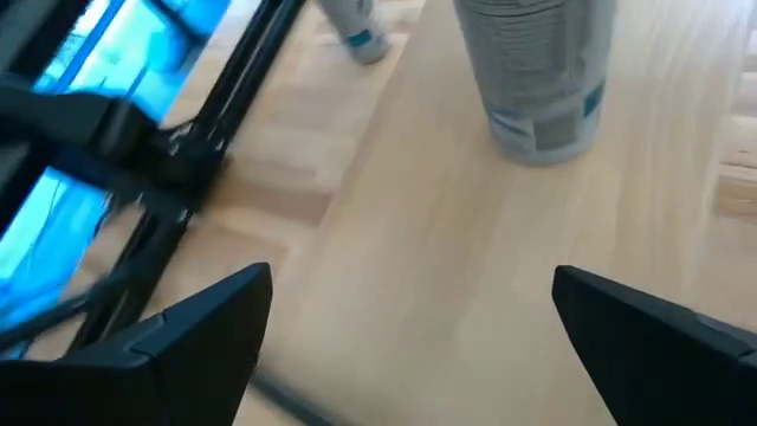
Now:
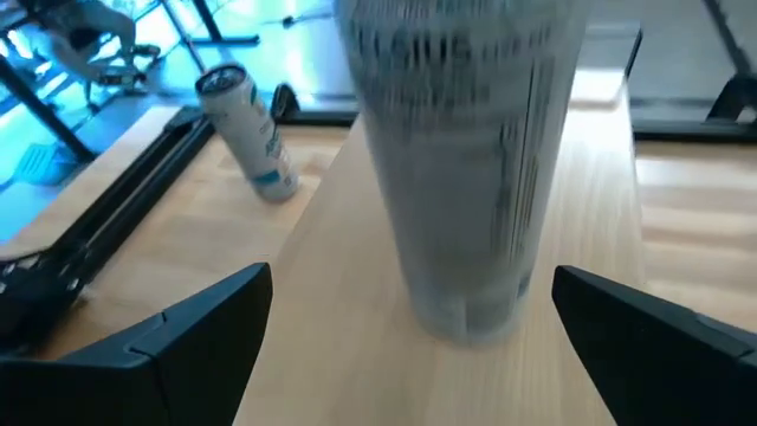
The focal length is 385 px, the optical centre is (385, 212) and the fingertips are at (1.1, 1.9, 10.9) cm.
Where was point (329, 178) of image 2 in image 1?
[416, 33]
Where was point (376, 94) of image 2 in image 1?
out of view
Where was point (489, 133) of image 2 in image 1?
out of view
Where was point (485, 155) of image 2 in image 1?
out of view
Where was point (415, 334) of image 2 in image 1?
[493, 157]
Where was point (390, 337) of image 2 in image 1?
[472, 163]
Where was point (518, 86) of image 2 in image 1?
out of view
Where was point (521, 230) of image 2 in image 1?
[579, 44]
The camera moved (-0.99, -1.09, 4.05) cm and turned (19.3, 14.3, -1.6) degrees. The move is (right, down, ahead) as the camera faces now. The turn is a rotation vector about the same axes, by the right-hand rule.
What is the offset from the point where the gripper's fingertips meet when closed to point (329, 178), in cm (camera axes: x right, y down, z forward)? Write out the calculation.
Same point in image 1: (416, 33)
Lens distortion: small
Corrected for the turn = (416, 33) rotated by (-19.3, -14.3, 1.6) degrees = (323, 173)
Disparity in x = 323 - 329 = -6 px, too small to triangulate
Estimated depth: about 27.4 cm
Right of the camera = (x - centre x) * depth / focal length = (329 - 385) * 27.4 / 385 = -4.0 cm
Down from the camera = (y - centre y) * depth / focal length = (178 - 212) * 27.4 / 385 = -2.4 cm
Offset = (right, down, depth) - fingertips = (-4.0, -2.4, 27.4) - (1.1, 1.9, 10.9) = (-5.1, -4.3, 16.5) cm
Is that point where the fingertips would close? no
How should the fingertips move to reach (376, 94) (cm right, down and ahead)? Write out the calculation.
Same point in image 1: out of view, so can't triangulate
Estimated depth: about 10.1 cm
Right of the camera = (x - centre x) * depth / focal length = (376 - 385) * 10.1 / 385 = -0.2 cm
Down from the camera = (y - centre y) * depth / focal length = (94 - 212) * 10.1 / 385 = -3.1 cm
Offset = (right, down, depth) - fingertips = (-0.2, -3.1, 10.1) - (1.1, 1.9, 10.9) = (-1.3, -5.0, -0.8) cm
Is that point where the fingertips would close? no
